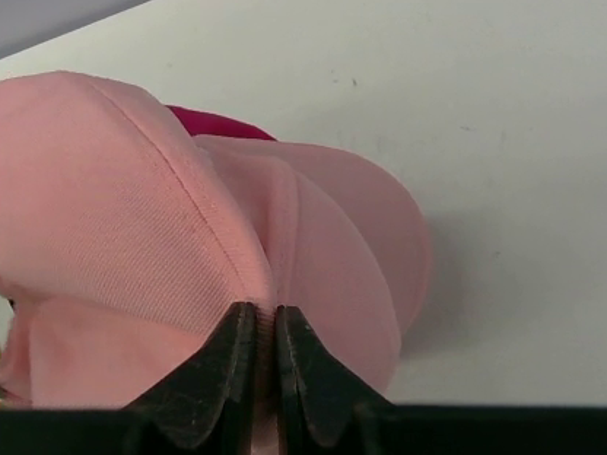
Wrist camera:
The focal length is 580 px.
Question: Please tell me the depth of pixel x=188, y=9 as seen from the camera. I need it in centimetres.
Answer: 58.7 cm

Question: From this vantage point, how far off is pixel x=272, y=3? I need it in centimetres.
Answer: 55.4 cm

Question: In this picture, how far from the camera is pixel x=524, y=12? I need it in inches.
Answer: 18.5 in

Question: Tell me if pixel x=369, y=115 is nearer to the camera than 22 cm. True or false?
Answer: false

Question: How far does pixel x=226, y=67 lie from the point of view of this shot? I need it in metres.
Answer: 0.550 m

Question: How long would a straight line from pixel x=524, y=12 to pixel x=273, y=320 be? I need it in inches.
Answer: 16.7 in

